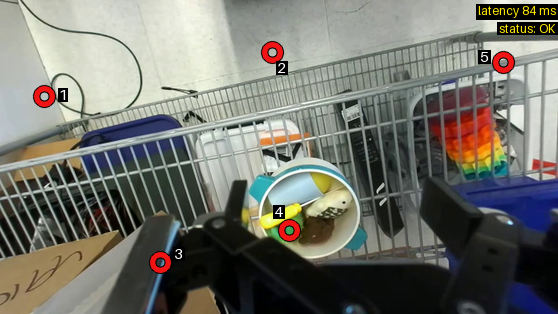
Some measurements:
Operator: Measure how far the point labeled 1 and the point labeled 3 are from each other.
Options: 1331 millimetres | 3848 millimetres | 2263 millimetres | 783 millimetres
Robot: 1331 millimetres
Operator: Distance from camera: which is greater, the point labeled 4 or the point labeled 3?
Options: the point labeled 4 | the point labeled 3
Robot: the point labeled 4
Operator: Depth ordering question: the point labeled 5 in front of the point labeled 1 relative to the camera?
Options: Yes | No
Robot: Yes
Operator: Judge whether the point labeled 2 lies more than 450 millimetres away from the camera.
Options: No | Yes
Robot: Yes
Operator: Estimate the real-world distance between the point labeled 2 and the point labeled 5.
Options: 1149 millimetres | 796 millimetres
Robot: 796 millimetres
